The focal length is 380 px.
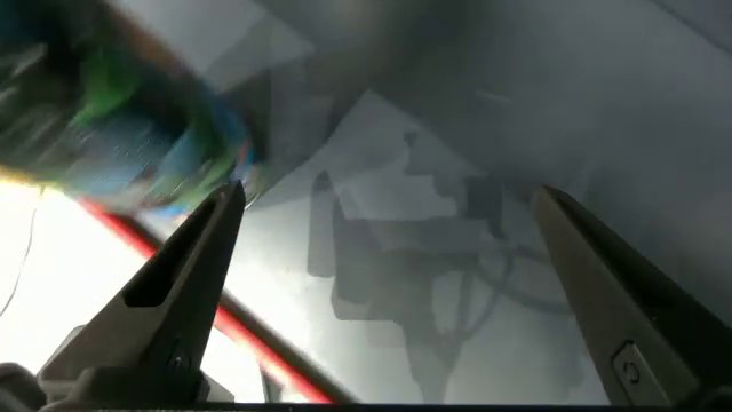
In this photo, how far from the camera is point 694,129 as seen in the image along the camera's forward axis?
244mm

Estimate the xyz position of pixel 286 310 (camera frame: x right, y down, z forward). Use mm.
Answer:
(-45, 61, 216)

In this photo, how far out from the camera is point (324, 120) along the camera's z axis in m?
0.230

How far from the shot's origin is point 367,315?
0.712 ft

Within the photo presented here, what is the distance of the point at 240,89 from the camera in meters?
0.229

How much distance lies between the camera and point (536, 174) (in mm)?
233

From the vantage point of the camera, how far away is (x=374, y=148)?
0.755 ft

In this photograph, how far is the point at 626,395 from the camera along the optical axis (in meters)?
0.080

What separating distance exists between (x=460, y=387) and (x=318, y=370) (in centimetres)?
8.2

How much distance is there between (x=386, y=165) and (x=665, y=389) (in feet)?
0.576

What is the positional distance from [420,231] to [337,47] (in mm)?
126

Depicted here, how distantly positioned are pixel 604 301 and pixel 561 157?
0.565 ft

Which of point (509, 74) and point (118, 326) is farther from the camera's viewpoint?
point (509, 74)

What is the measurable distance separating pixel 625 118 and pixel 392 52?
15.6cm

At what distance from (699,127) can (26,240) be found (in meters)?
0.430

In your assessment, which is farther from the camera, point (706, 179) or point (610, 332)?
point (706, 179)

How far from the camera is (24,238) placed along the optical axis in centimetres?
22.5

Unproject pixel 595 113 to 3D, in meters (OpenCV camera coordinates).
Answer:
(0.148, -0.058, 0.241)

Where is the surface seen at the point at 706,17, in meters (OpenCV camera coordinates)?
(0.211, -0.116, 0.233)

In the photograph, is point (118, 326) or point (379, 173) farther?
point (379, 173)

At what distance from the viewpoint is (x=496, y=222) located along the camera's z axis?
228 millimetres
